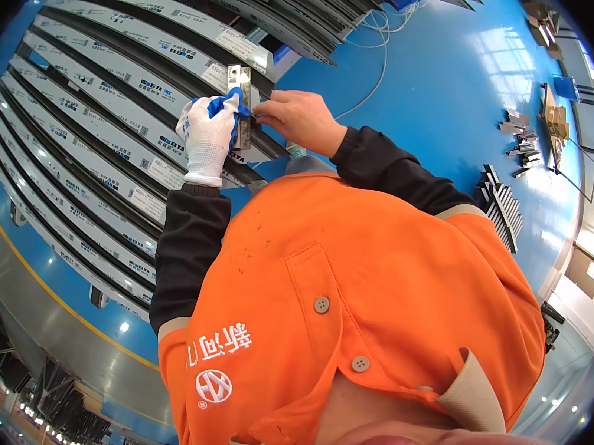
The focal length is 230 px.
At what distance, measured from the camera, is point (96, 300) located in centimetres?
42.8

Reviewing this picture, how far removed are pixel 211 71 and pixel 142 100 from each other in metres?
0.129

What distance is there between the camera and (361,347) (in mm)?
128

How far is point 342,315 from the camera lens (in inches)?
5.61

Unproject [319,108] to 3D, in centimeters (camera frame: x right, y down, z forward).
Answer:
(3.1, -15.5, 28.0)

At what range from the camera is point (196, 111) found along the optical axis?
244 millimetres

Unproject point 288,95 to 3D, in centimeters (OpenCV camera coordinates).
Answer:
(-1.0, -17.0, 27.0)

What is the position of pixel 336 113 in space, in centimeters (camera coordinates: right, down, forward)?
(22.4, -60.8, 114.6)

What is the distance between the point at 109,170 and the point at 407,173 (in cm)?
48.6

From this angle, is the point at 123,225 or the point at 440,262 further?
the point at 123,225

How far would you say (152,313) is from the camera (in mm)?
238

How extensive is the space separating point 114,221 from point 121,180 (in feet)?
0.273

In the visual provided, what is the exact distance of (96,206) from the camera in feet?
1.023

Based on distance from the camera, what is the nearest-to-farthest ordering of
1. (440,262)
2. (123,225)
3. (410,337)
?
1. (410,337)
2. (440,262)
3. (123,225)

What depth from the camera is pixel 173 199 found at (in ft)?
0.810

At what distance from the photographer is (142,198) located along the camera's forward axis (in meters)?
0.330

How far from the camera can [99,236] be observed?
0.336 metres

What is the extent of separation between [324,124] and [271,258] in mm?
200

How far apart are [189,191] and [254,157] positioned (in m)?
0.127

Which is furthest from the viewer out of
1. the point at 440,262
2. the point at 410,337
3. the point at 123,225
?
the point at 123,225

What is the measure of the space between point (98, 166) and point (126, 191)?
0.285 feet
